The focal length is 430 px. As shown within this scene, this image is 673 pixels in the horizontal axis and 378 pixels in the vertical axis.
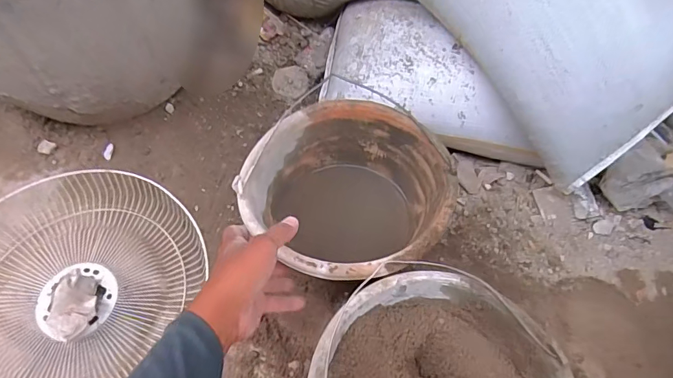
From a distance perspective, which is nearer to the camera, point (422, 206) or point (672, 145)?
point (422, 206)

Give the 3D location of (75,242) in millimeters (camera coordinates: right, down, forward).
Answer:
(-372, 76, 618)

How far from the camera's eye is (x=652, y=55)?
48.6 centimetres

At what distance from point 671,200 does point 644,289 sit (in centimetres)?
13.0

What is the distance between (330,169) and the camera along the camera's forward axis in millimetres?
637

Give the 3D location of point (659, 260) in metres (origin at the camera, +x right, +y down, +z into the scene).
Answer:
(0.458, 0.101, 0.614)

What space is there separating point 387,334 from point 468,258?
0.730 feet

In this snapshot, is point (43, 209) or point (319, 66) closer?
point (43, 209)

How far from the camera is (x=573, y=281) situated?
612mm

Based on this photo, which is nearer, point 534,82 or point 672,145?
point 534,82

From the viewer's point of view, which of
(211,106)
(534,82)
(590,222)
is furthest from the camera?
(211,106)

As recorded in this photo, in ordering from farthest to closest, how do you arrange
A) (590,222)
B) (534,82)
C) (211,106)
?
(211,106), (590,222), (534,82)

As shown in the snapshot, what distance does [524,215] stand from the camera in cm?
65.7

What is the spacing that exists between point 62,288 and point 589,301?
0.689 m

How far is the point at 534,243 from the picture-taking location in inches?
25.06

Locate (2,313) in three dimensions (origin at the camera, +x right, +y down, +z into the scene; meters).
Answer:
(-0.436, 0.162, 0.565)

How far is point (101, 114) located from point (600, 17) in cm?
67.4

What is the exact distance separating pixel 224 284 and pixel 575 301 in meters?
0.491

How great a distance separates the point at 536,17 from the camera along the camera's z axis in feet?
1.660

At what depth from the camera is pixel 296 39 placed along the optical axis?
0.798 metres

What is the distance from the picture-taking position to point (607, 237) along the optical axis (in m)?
0.629

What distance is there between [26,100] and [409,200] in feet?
1.779

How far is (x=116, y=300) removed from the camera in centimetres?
57.2
